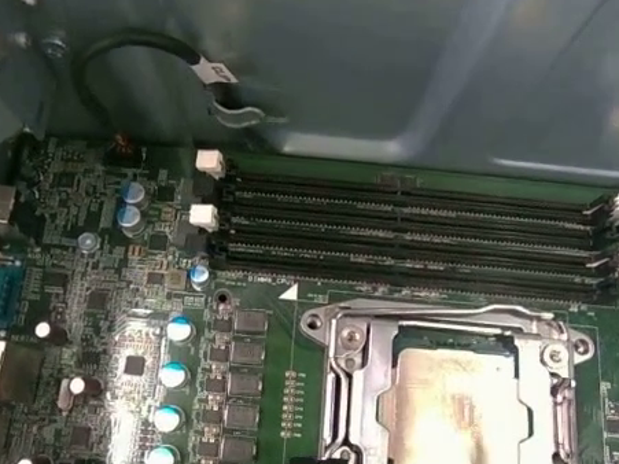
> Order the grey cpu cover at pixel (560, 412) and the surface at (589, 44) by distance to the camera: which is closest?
the surface at (589, 44)
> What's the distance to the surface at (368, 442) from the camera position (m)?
0.169 meters
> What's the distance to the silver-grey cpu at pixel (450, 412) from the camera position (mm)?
173 millimeters
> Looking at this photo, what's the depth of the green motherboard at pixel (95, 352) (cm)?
17.6 centimeters
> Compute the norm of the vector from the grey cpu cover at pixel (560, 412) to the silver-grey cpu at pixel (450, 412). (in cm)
3.7 centimeters
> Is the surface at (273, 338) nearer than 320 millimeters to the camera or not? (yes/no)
yes
